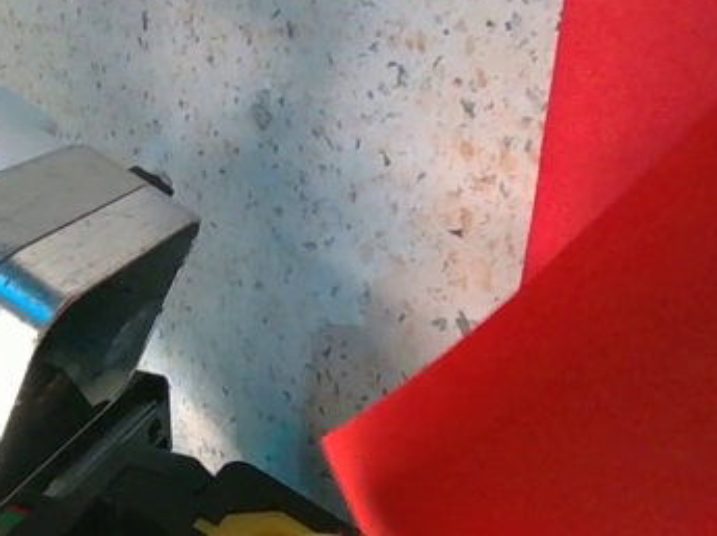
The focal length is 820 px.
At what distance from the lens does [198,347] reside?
0.224 meters

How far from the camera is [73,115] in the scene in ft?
0.909

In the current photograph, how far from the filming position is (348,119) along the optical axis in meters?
0.157

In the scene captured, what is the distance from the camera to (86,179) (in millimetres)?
116

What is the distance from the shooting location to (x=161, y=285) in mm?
127

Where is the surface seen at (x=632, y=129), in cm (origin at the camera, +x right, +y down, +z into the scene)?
(3.6, -1.8, 10.7)

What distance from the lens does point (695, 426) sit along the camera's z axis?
99 mm

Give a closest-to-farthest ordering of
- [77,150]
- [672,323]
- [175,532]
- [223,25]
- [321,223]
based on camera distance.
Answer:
[672,323] → [77,150] → [175,532] → [321,223] → [223,25]

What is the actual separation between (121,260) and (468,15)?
6.7cm

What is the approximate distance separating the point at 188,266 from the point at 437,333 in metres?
0.099

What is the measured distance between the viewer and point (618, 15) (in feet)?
0.350

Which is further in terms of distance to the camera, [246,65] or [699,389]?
[246,65]

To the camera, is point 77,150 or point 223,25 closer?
point 77,150

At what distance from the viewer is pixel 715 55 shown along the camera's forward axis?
97 mm

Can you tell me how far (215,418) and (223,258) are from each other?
0.047 metres

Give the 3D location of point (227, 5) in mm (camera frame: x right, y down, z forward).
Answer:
(-30, -60, 187)

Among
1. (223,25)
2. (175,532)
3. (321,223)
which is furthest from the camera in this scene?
(223,25)

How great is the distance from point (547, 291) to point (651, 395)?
1.8 centimetres

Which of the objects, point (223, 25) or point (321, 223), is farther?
point (223, 25)

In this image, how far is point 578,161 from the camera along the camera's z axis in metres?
0.115

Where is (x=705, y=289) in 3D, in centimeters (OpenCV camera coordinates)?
(4.1, 0.3, 9.6)

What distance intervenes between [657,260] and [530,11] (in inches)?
1.73

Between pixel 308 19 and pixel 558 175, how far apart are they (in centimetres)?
6.9
